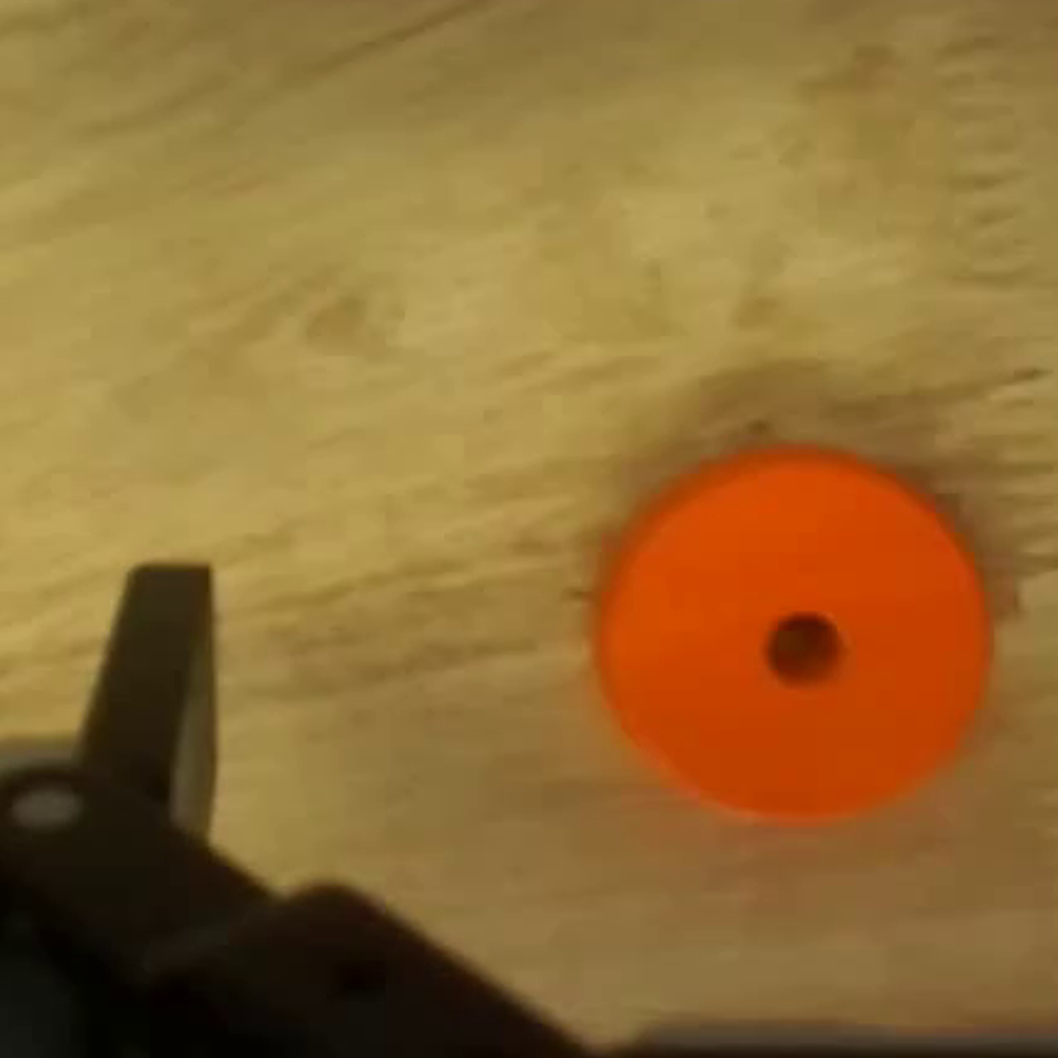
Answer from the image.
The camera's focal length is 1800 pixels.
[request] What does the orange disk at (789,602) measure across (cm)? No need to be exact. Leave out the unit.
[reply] 4
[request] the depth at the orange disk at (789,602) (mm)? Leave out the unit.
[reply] 175
